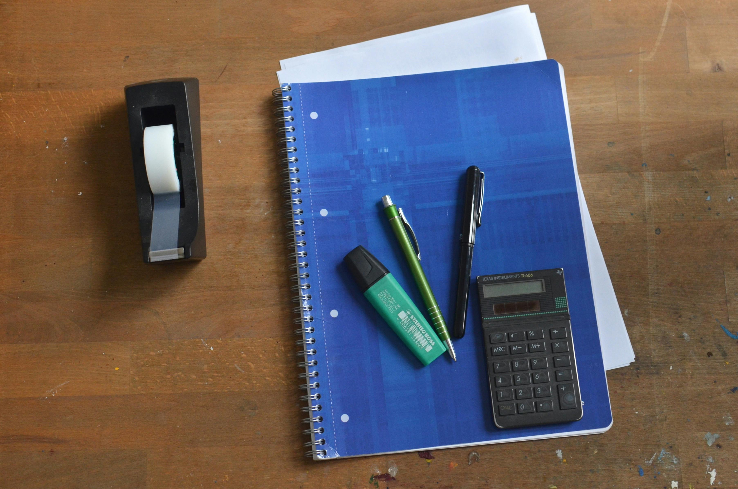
(1) how far the blue notebook cover at x=428, y=190 from the black pen at x=469, y=243
Solution: 54 millimetres
(2) I want to know how far the green ballpoint pen at x=417, y=270 is from the camera.
Solution: 420 millimetres
(3) How far away from the viewer does the black tape dispenser at x=168, y=167 sit?
Solution: 404 millimetres
(4) Let me know the depth of the black pen at x=469, y=243.
Solution: 420 millimetres
